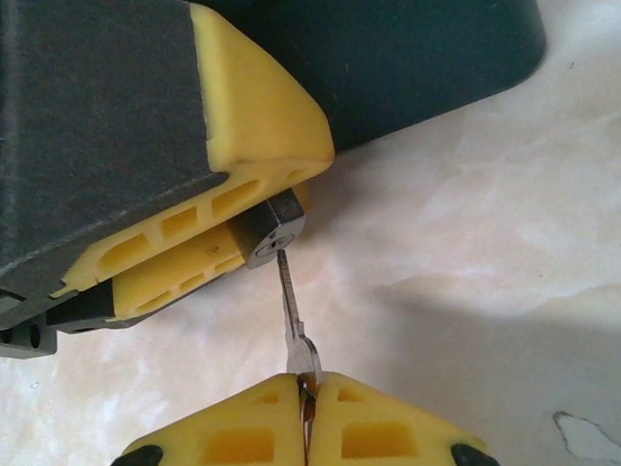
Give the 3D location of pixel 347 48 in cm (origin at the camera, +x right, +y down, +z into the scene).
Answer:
(0.9, -4.4, 10.6)

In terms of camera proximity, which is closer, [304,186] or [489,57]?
[489,57]

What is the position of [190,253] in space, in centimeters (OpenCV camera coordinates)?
(-3.1, 0.5, 11.2)

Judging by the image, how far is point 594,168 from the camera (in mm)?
100

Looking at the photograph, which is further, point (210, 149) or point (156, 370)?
point (156, 370)

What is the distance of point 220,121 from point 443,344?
0.071 metres

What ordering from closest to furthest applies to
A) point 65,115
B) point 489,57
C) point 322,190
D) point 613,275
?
point 65,115 → point 613,275 → point 489,57 → point 322,190

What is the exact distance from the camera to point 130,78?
2.93 inches

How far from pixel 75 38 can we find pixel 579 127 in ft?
0.359

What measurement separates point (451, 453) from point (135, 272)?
0.266 ft

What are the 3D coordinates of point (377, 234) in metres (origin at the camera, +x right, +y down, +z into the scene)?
(0.019, 0.000, 0.128)

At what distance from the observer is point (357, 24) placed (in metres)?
0.100

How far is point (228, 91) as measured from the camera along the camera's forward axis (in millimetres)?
79

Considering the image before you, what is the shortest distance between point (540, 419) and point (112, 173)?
92 mm

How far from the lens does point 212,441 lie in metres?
0.070

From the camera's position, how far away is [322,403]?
77 mm

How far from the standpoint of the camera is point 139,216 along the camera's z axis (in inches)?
2.82

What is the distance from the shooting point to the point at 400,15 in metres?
0.099

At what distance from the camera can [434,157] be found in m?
0.126

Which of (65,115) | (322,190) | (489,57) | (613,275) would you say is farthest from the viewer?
(322,190)

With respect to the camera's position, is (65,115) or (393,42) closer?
(65,115)

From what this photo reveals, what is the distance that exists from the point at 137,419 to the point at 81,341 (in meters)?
0.064

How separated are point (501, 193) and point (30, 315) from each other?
0.108 metres
